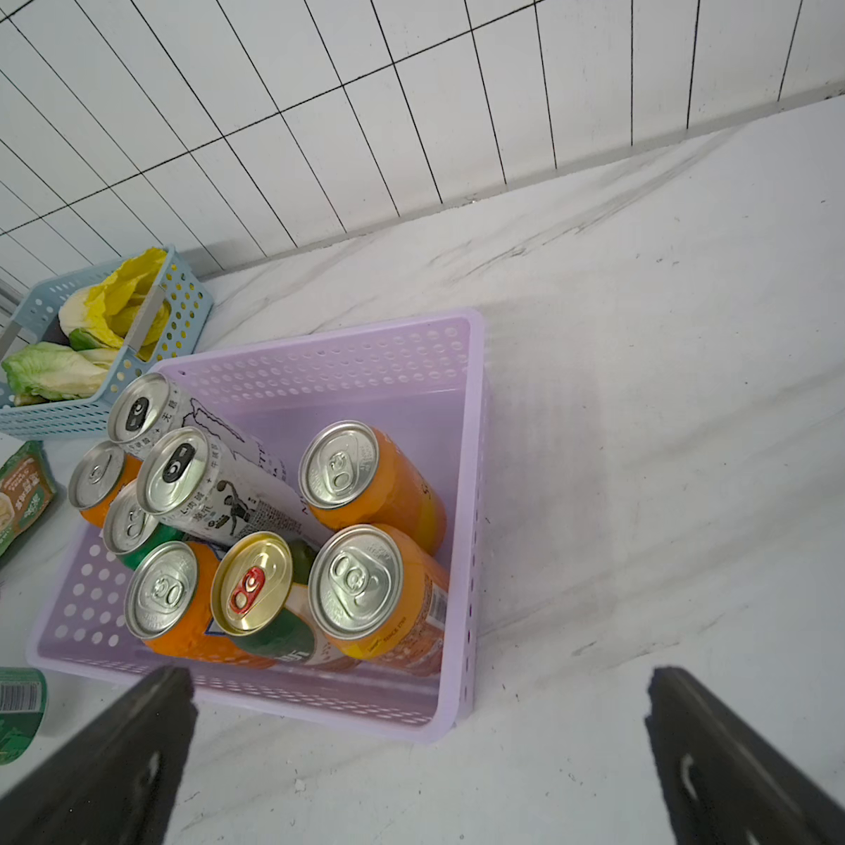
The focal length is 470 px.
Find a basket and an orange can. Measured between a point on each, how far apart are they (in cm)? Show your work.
Basket: at (398, 374), depth ~ 41.7 cm
Orange can: at (379, 585), depth ~ 23.9 cm
Difference across the image ~ 11.6 cm
Depth difference = 41.7 - 23.9 = 17.8 cm
Straight-line distance = sqrt(difference across the image**2 + depth difference**2) = sqrt(11.6**2 + 17.8**2) = 21.2 cm
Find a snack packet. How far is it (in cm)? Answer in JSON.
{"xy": [13, 497], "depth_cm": 58.0}
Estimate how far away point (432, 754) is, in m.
0.298
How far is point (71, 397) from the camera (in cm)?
55.5
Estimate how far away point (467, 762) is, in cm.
28.9
